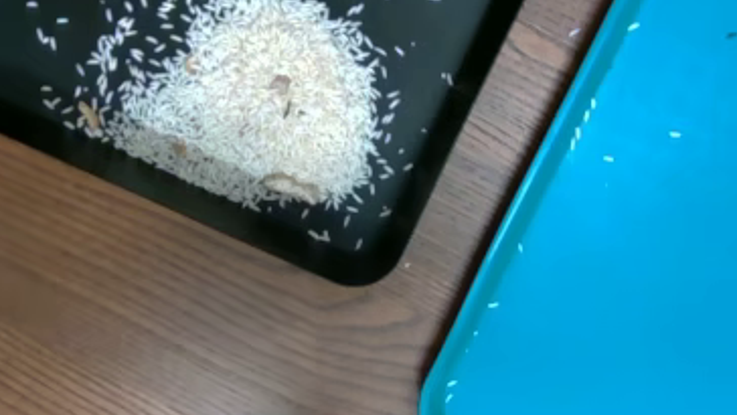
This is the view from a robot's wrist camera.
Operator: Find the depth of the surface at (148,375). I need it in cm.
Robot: 37.0 centimetres
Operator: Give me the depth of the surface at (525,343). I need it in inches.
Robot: 14.4 inches
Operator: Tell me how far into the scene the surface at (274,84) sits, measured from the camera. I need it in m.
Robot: 0.345 metres
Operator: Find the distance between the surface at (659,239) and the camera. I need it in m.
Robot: 0.359 metres
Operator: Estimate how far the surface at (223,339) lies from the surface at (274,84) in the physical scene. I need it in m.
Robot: 0.145 metres
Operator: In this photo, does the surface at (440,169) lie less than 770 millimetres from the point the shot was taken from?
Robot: yes
